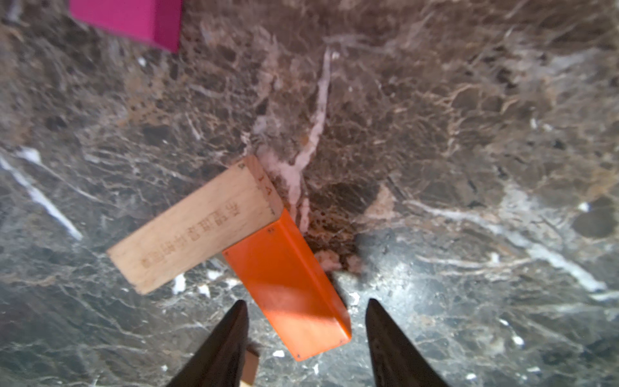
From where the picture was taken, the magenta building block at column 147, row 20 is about 6.9 centimetres away.
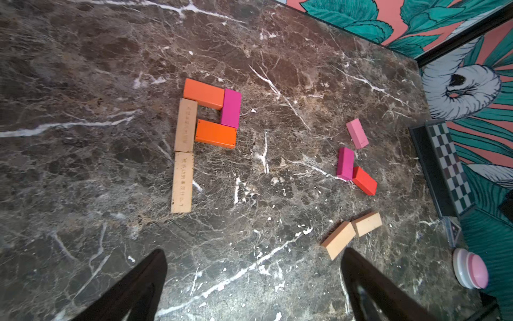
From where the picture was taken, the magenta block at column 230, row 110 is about 28.9 centimetres away.
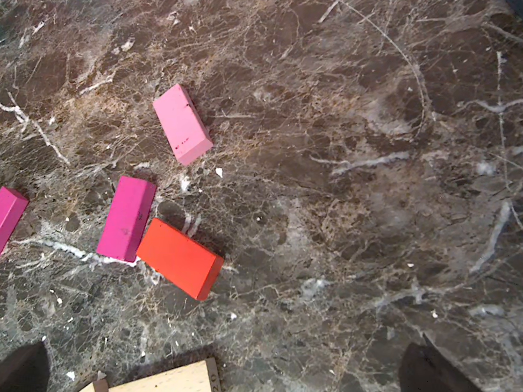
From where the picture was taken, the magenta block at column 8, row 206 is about 34.5 centimetres away.
